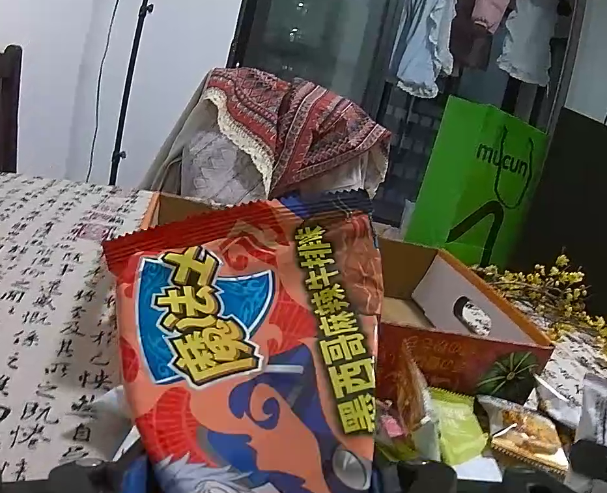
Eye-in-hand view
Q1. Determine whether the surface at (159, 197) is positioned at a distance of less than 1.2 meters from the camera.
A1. Yes.

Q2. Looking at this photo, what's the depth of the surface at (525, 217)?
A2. 76.6 centimeters.

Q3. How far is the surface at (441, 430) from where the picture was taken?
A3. 28.4 centimeters.

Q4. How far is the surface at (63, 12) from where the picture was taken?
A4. 138.0 centimeters.

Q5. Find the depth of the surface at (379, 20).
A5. 207.3 centimeters.

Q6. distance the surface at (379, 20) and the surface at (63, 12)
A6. 135.6 centimeters.

